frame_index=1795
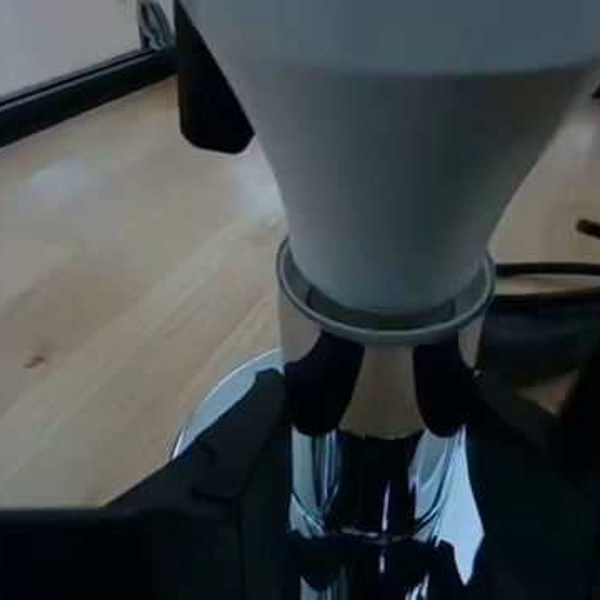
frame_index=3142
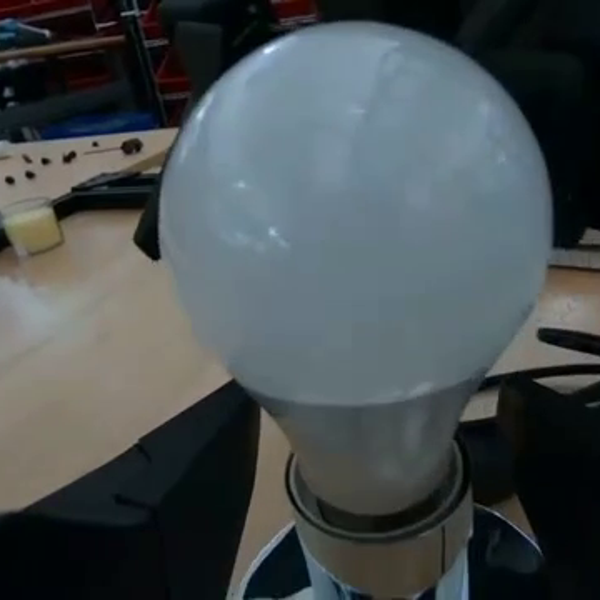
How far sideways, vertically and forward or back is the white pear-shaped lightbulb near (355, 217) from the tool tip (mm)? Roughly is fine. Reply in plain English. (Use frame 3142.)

In the tool frame, the white pear-shaped lightbulb near (355, 217) is offset from the fingertips by 7 millimetres left, 43 millimetres up and 35 millimetres back.

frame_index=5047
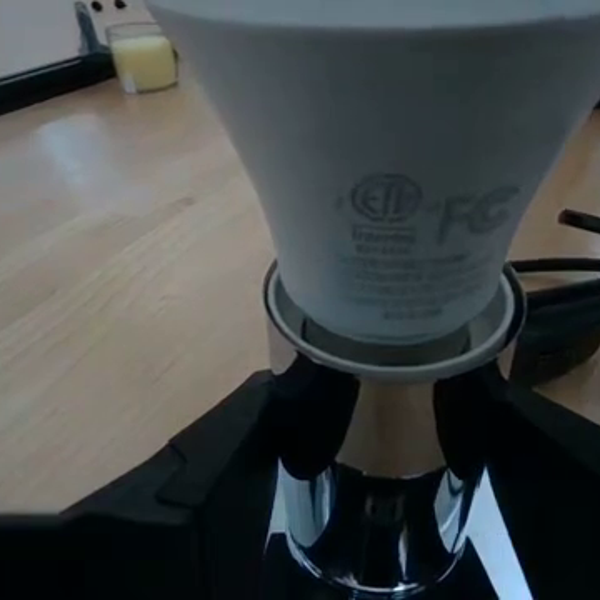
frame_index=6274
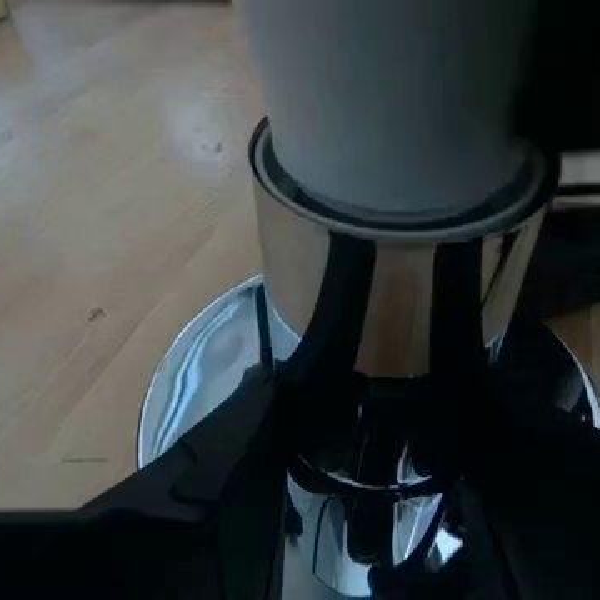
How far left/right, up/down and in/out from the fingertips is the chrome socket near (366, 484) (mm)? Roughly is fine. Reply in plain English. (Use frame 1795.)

The move that takes the tool tip to the chrome socket near (366, 484), in its own frame, is 3 millimetres left, 17 millimetres down and 6 millimetres back.

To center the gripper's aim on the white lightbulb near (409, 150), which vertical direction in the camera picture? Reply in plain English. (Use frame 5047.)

In the camera picture, the jaws need to travel toward the white lightbulb near (409, 150) by going up.

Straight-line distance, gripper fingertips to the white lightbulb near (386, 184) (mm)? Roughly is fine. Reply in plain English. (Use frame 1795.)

The gap from the gripper tips to the white lightbulb near (386, 184) is around 55 millimetres.

